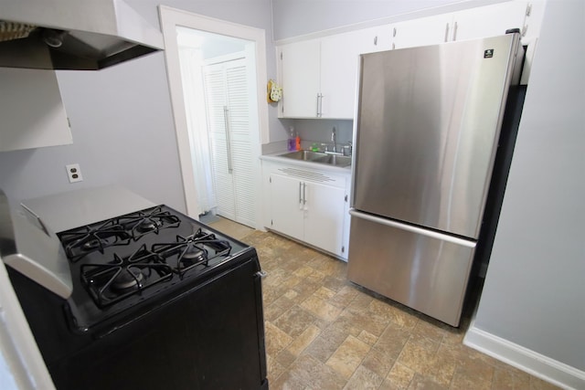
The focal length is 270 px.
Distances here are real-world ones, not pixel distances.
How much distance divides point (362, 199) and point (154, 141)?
1611mm

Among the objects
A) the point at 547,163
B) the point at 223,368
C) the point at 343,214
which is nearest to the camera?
the point at 223,368

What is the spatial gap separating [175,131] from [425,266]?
2075mm

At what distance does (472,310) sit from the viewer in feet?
6.34

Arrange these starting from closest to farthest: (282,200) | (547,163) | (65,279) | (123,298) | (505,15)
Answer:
(65,279) < (123,298) < (547,163) < (505,15) < (282,200)

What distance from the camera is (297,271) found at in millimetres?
2453

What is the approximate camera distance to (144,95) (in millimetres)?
1981

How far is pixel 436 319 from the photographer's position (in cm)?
184

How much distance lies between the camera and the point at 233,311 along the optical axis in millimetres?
993

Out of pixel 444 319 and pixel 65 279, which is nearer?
pixel 65 279

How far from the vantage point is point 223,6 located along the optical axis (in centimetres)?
231

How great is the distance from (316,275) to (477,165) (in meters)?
1.49

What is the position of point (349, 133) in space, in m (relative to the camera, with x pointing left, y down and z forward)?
(-0.58, -0.63, 2.80)

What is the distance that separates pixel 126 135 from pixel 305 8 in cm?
192

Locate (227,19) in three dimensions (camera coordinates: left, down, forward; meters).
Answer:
(0.56, -1.51, 2.36)

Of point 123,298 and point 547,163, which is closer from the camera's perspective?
point 123,298

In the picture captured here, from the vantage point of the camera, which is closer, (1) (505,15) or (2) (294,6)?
(1) (505,15)

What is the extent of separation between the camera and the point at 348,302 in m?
2.05

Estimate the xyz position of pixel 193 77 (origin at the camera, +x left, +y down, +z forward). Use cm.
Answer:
(121, -144, 334)

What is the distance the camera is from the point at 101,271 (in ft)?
2.84

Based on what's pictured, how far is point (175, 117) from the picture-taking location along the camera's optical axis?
2.17 metres

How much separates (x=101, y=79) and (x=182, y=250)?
4.81 ft

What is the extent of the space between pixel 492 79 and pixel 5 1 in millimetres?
1665
